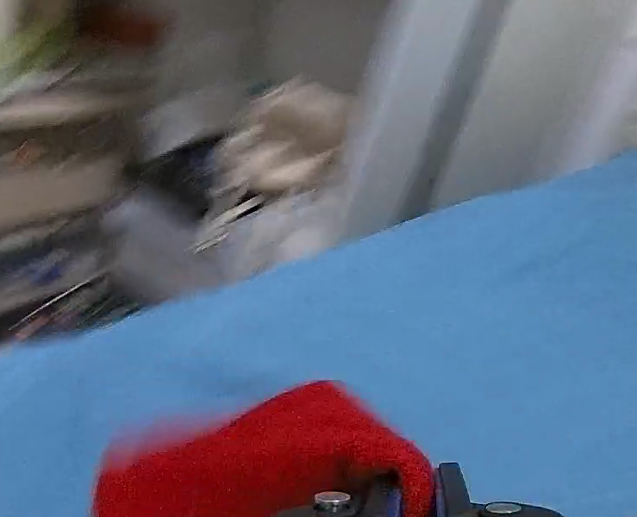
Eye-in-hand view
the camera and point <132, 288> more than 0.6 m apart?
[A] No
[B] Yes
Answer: B
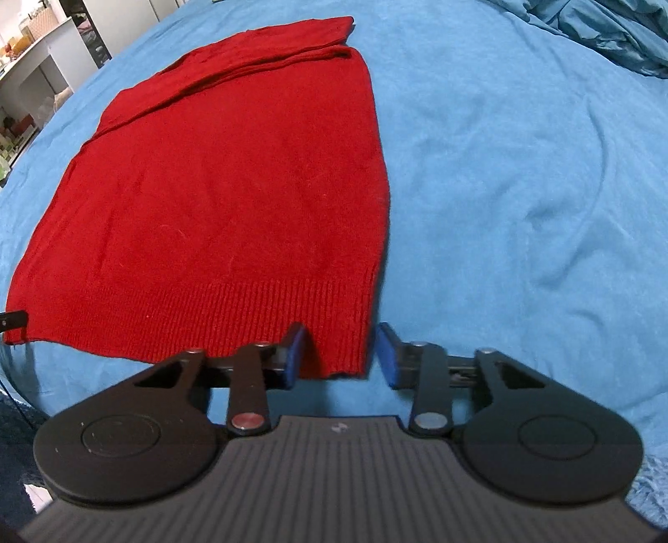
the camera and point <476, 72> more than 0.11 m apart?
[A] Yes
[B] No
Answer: A
